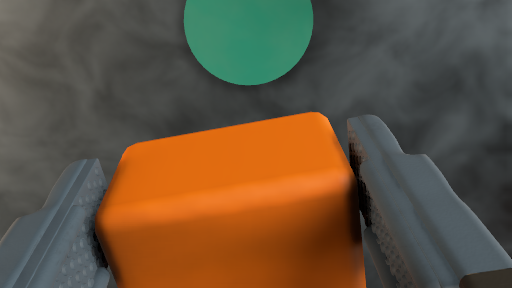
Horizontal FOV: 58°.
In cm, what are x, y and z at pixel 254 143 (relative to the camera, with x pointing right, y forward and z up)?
(0.0, 14.6, 0.0)

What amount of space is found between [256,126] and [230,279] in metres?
0.05

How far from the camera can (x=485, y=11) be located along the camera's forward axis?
1.202 ft

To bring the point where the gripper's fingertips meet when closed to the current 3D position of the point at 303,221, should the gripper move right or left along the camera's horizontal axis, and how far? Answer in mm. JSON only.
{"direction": "right", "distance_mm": 22}

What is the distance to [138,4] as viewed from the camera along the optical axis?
350mm

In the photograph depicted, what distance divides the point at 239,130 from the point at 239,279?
0.163 ft

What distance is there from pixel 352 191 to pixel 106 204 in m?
0.07

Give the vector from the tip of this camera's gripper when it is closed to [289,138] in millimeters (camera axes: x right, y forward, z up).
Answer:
(19, -8, 12)

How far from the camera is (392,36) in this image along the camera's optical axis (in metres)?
0.37

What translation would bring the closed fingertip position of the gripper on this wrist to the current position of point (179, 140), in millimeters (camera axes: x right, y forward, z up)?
(-17, 5, 11)

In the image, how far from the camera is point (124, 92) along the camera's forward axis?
1.251ft

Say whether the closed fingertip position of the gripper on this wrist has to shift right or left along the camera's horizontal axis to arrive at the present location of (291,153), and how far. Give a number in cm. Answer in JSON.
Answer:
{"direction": "right", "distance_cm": 1.9}

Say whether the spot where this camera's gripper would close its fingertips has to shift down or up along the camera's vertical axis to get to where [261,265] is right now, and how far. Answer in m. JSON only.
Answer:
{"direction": "down", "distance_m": 0.025}

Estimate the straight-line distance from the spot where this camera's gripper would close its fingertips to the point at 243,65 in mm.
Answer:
229

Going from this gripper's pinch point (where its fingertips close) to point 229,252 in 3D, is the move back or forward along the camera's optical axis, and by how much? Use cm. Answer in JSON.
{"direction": "back", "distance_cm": 2.3}

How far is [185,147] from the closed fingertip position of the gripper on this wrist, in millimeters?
17

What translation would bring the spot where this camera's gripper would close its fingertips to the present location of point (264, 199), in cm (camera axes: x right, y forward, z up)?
(1.1, -3.0, -0.5)

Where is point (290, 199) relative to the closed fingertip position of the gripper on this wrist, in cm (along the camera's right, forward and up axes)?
(1.8, -3.0, -0.5)

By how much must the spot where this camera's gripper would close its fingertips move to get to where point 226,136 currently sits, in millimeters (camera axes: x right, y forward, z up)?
(-1, 2, 13)

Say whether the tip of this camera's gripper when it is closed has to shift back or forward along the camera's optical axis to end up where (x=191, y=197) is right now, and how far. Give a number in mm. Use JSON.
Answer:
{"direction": "back", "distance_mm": 28}
